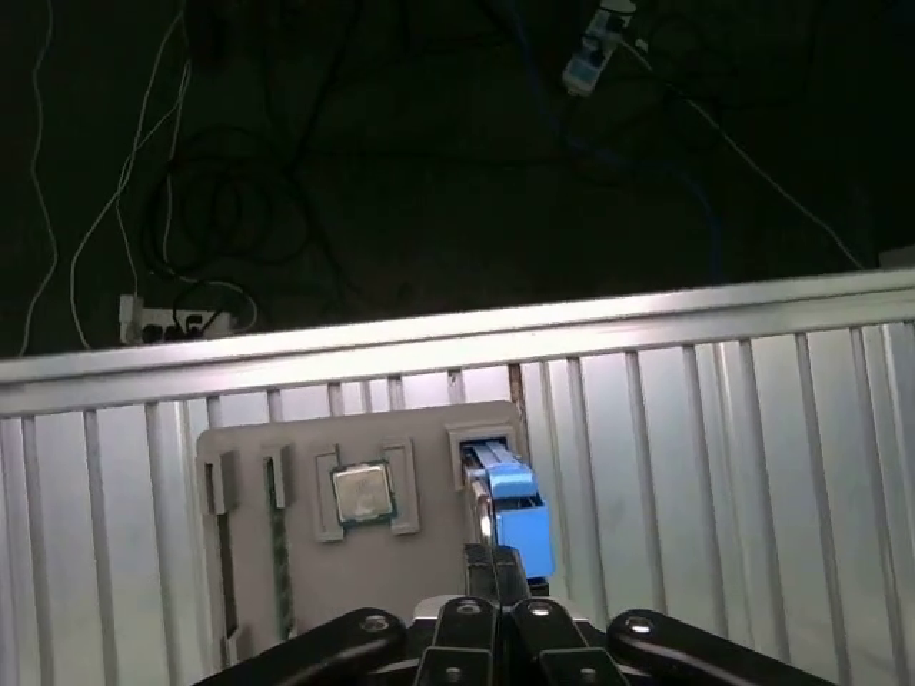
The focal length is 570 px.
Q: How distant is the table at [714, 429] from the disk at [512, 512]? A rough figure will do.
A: 23 cm
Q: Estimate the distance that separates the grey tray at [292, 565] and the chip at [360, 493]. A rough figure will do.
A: 7 cm
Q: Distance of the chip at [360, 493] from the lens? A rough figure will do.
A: 35 cm
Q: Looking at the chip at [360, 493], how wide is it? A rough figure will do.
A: 3 cm
